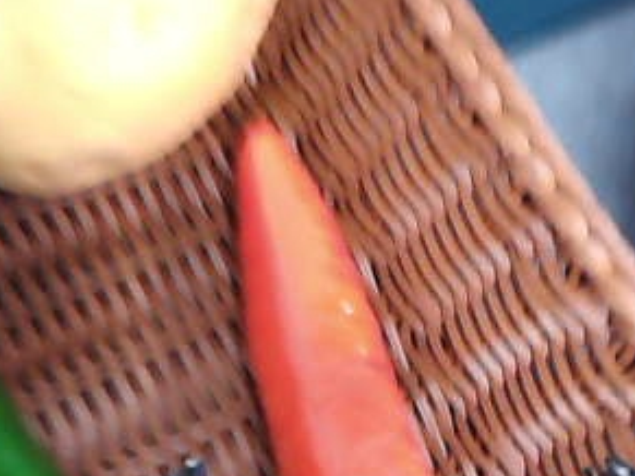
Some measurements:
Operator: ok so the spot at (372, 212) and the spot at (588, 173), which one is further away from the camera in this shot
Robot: It would be the spot at (588, 173).
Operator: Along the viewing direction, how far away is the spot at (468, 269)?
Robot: Approximately 23.7 centimetres.
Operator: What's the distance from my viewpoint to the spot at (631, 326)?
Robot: 20.9 centimetres from the camera.
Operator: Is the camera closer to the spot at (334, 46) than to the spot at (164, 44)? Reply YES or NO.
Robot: NO.
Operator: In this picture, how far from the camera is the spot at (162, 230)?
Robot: 25.4 centimetres or so.
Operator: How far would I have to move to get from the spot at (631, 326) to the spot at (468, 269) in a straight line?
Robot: I'd say 4.4 centimetres.
